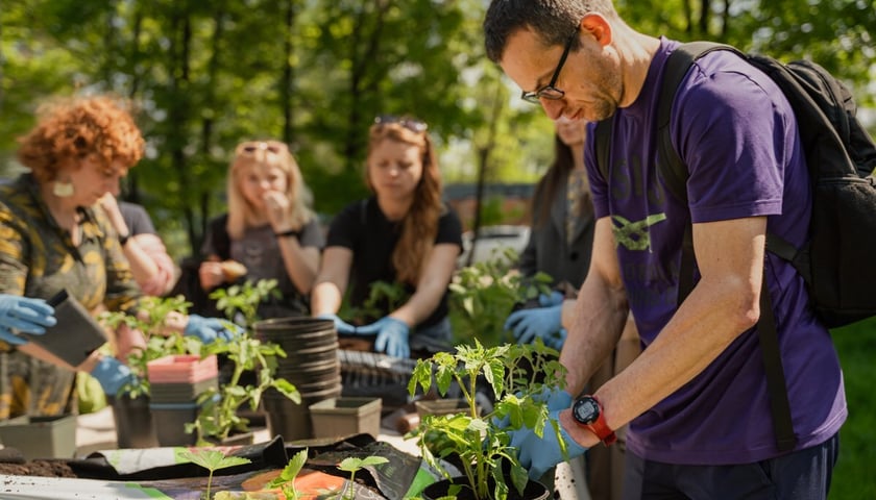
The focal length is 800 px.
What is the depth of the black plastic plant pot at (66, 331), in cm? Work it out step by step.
Opposite edges: (46, 301), (95, 351)
Actual span ~ 19.1 cm
Span in the image = sqrt((95 - 46)**2 + (351 - 301)**2) = 70 px
Depth = focal length * actual span / span in the image = 800 * 19.1 / 70 = 218.3 cm
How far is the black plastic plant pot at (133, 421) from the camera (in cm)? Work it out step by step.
Opposite edges: (126, 394), (136, 448)
Actual span ~ 15.3 cm
Span in the image = sqrt((136 - 126)**2 + (448 - 394)**2) = 55 px
Depth = focal length * actual span / span in the image = 800 * 15.3 / 55 = 222.5 cm
